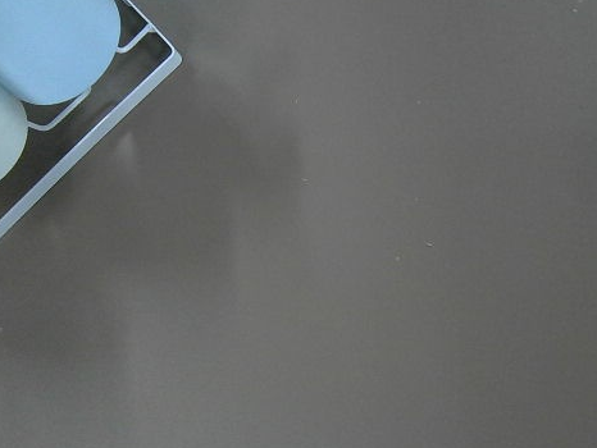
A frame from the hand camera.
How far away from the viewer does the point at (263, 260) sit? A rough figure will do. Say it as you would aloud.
thirty-nine centimetres

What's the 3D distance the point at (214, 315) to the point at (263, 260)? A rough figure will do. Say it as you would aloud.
five centimetres

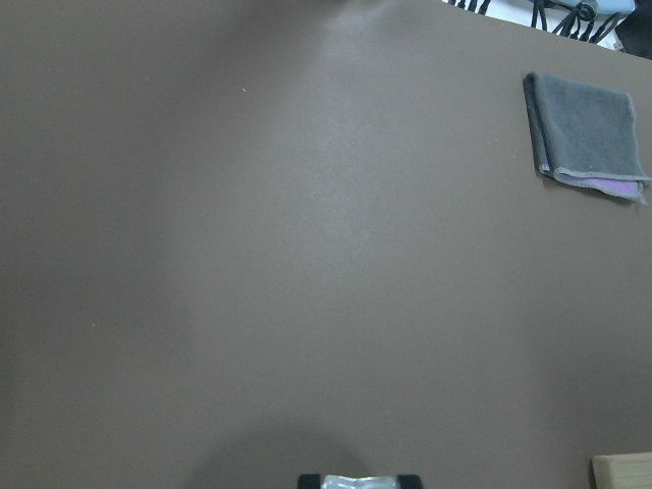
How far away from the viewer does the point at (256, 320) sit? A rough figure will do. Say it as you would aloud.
thirty-two centimetres

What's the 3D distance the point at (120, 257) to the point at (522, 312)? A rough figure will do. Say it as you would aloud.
thirty centimetres

